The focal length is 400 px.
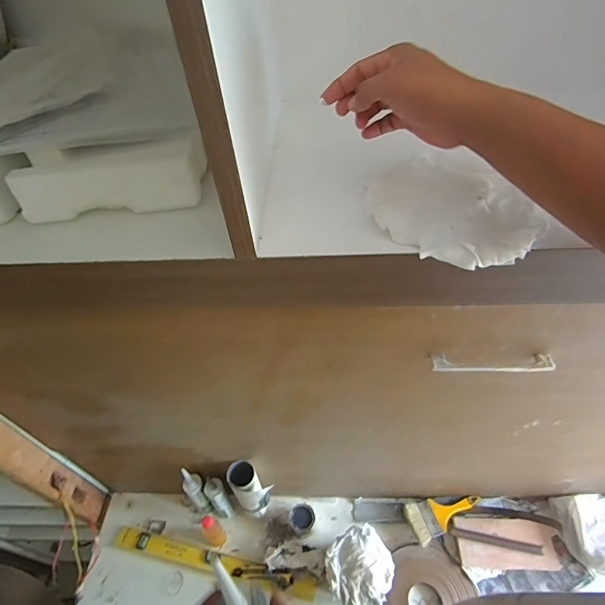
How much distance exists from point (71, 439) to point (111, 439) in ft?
0.38

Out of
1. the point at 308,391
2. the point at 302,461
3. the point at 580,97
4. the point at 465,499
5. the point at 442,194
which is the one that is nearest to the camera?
the point at 442,194

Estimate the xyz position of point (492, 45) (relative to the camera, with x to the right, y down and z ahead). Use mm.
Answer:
(277, -373, 587)

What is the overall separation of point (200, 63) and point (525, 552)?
1.36 metres

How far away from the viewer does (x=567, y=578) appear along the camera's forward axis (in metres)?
1.08

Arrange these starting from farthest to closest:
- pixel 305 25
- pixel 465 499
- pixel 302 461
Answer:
pixel 465 499 > pixel 302 461 > pixel 305 25

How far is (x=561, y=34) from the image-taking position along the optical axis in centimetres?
51.4

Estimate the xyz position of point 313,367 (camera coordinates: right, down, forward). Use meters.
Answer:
(0.019, 0.117, 0.724)

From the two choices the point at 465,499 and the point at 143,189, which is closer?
the point at 143,189

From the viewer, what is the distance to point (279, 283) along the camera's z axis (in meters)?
0.43

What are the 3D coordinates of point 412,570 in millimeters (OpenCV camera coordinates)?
(300, 731, 1106)

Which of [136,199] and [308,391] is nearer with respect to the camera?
[136,199]

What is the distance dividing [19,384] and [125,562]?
69.7 cm

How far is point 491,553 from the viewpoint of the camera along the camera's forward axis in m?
1.10

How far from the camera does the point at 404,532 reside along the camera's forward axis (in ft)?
3.85

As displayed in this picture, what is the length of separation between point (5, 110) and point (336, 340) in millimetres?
498

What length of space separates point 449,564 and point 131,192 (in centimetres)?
121.3

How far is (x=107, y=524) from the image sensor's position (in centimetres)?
124.1

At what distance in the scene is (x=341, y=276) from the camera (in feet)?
1.39

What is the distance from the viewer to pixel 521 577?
107.3 centimetres

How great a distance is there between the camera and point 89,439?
3.311ft

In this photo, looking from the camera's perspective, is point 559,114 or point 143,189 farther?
point 143,189

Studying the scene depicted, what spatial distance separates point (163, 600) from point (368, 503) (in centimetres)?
62.8
